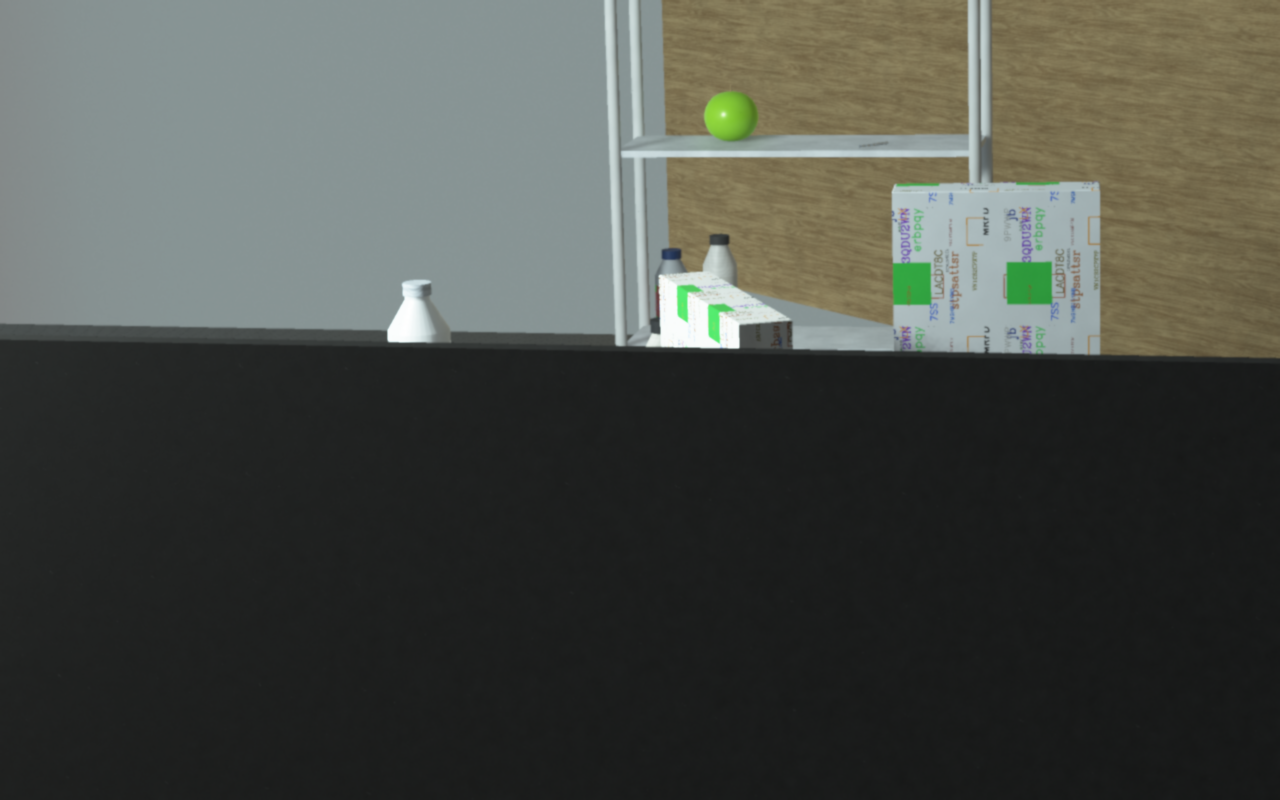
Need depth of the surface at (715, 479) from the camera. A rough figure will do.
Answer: Around 2.4 meters
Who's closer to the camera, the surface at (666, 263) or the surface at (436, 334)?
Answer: The surface at (436, 334)
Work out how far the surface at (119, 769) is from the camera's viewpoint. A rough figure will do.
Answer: Around 2.5 meters
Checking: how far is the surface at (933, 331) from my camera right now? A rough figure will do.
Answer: Around 3.0 meters
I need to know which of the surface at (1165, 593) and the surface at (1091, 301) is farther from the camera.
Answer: The surface at (1091, 301)
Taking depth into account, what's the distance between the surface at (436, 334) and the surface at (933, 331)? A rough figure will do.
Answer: Around 0.5 meters
